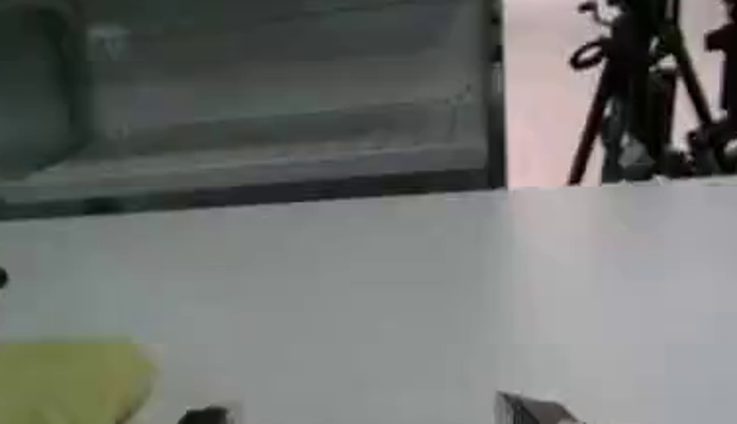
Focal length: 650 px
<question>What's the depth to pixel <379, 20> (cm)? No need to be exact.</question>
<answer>Somewhere near 135cm.</answer>
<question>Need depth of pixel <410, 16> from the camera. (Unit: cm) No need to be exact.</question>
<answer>It's about 134cm away.</answer>
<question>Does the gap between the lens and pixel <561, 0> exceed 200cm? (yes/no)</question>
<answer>No.</answer>
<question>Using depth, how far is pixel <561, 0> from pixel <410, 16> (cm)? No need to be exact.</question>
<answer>Roughly 30cm.</answer>
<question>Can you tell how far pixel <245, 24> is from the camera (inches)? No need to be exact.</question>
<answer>55in from the camera.</answer>
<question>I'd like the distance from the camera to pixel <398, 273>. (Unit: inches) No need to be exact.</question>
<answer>18in.</answer>
